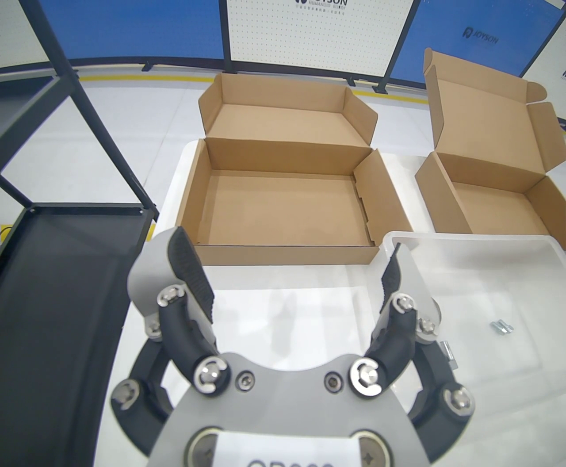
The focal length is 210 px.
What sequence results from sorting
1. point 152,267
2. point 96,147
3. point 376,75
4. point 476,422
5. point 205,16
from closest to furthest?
point 152,267 → point 476,422 → point 96,147 → point 205,16 → point 376,75

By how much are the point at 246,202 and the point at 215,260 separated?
5.24 inches

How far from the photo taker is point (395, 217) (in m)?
0.323

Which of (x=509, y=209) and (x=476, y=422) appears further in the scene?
(x=509, y=209)

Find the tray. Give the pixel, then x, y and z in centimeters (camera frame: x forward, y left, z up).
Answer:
(468, 238), at (27.2, -24.9, -0.4)

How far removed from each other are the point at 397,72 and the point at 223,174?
7.203 feet

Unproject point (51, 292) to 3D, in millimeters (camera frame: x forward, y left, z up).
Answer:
(425, 502, -126)

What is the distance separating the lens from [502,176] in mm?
457

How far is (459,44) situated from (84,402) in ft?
9.488

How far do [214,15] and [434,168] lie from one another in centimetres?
198.9

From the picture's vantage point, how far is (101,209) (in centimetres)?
55.0

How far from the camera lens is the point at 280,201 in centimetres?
39.4

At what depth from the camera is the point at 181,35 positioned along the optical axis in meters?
1.522

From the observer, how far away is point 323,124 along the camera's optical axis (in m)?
0.472

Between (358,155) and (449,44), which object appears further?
(449,44)

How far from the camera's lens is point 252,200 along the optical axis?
387 millimetres

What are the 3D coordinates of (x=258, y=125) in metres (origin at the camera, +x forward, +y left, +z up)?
(0.433, 0.050, 0.227)

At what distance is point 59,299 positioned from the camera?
1.371 ft
